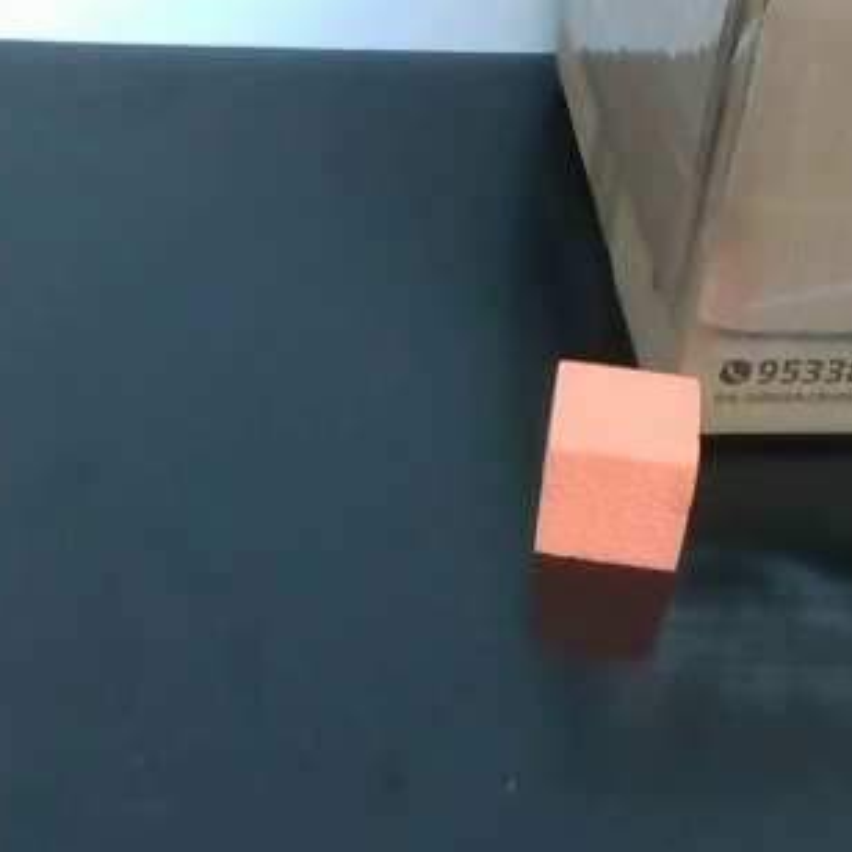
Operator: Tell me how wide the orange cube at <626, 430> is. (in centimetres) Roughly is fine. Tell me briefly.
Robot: The true width of the orange cube at <626, 430> is 4 cm.
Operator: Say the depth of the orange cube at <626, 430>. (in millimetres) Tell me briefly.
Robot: Looking through the camera, the orange cube at <626, 430> is about 415 mm away.
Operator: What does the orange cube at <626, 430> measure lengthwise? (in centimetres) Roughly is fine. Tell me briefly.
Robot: The span of the orange cube at <626, 430> along its longest direction is 7 cm.
